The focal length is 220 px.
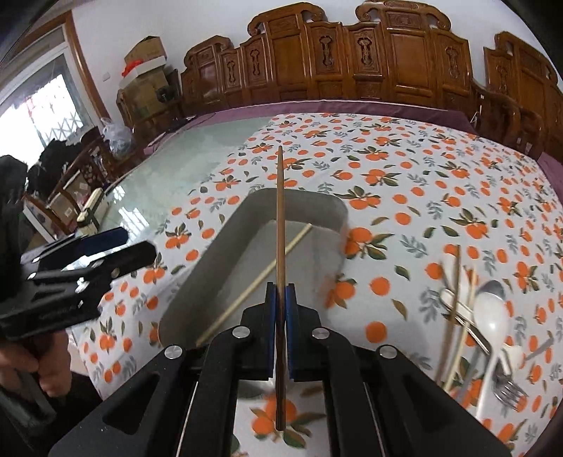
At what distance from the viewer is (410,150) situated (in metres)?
0.342

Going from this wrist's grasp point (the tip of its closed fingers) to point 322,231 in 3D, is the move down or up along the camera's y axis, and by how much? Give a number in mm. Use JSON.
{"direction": "up", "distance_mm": 43}

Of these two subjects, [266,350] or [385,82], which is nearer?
[266,350]

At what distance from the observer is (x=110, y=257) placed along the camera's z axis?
109 mm

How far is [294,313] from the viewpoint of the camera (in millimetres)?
94

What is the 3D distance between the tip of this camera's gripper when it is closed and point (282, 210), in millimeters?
60

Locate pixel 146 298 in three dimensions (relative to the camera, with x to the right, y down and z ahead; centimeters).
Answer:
(-19.1, 8.7, 25.8)

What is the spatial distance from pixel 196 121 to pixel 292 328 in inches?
67.97

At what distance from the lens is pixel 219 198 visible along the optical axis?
368mm

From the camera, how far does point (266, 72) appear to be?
1.094 metres

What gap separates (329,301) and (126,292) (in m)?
0.301

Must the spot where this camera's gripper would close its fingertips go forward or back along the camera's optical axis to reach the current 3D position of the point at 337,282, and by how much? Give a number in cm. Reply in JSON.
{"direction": "forward", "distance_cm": 8.7}

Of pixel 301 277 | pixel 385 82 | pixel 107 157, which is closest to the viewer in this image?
pixel 301 277

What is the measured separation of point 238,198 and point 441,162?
38.1 cm

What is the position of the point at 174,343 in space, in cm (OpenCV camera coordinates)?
(-10.1, 10.1, 17.0)

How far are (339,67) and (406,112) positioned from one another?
1.524 ft

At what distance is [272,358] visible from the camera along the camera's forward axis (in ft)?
0.230

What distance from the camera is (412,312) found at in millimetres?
171

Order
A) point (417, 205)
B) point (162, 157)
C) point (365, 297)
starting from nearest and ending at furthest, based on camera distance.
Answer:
point (365, 297), point (417, 205), point (162, 157)

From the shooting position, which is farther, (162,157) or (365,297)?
(162,157)

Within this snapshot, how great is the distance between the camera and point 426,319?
6.39 inches

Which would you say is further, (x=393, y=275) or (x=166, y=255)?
(x=166, y=255)

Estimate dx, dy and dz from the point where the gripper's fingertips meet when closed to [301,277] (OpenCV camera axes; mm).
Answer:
(21, 6, 98)

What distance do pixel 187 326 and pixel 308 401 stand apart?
0.139 meters

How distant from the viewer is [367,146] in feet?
1.237

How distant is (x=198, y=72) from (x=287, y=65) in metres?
0.822

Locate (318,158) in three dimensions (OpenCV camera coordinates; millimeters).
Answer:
(71, -146, 381)
